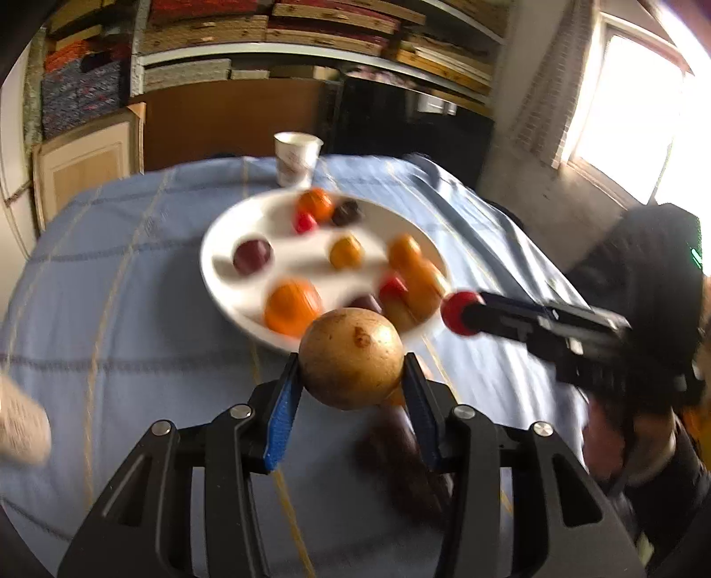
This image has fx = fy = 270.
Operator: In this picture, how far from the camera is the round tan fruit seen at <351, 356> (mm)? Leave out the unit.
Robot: 99
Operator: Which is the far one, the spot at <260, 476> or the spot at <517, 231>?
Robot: spot at <517, 231>
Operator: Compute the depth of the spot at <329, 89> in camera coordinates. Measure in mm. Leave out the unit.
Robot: 980
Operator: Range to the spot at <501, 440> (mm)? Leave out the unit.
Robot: 66
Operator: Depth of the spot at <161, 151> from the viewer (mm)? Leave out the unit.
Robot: 853
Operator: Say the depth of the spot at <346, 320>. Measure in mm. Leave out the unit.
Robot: 109
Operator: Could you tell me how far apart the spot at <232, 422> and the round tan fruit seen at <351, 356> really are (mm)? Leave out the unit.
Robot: 49
